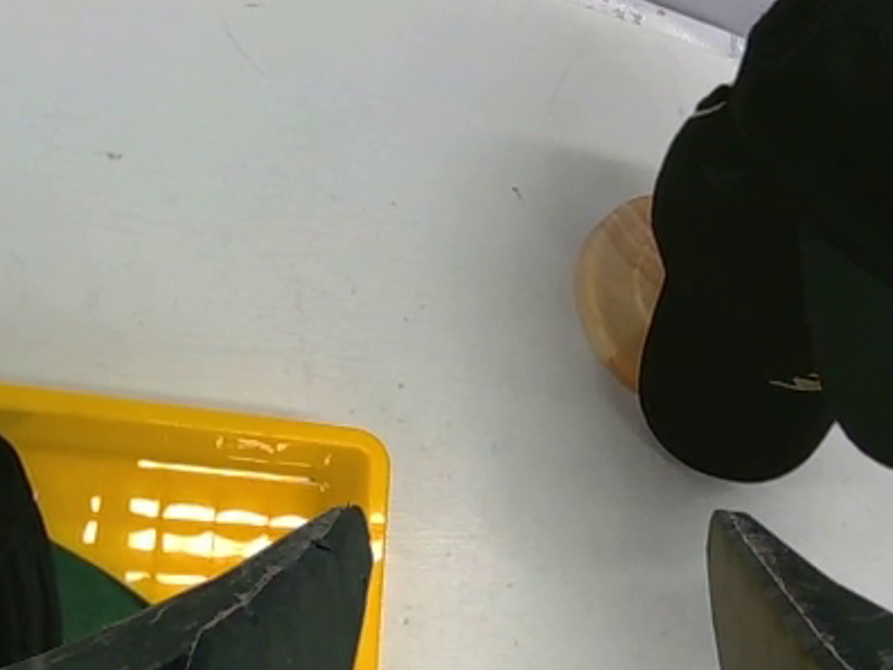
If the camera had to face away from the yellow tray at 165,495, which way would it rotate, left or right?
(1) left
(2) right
(2) right

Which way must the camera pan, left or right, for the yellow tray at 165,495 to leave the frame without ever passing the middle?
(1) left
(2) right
(2) right

